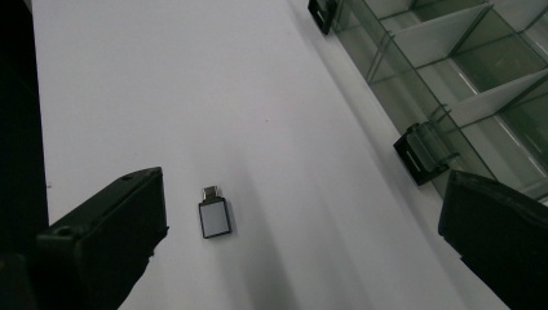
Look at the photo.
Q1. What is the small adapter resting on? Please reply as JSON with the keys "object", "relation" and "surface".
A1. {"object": "small adapter", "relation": "on", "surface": "white surface"}

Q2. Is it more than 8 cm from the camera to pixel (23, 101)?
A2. Yep

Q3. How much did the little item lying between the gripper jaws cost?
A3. The photo can't tell me what it cost.

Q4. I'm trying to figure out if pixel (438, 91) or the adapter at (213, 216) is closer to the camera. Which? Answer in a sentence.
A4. It looks like the adapter at (213, 216) is nearer.

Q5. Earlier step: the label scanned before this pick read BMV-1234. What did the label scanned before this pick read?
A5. The label read BMV-1234.

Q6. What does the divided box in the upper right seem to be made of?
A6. Clear plastic

